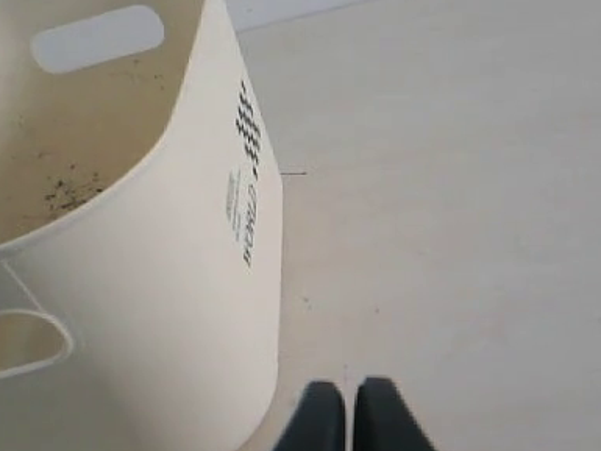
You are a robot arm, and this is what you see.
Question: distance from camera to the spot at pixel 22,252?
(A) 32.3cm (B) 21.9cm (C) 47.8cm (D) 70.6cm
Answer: B

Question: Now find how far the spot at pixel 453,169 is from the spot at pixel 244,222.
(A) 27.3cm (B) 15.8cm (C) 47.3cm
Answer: B

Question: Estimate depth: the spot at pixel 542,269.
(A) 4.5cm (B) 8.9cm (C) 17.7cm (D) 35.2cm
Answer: D

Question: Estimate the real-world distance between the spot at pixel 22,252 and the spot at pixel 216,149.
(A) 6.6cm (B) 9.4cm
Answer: B

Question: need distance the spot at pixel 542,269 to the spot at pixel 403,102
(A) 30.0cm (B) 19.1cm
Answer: B

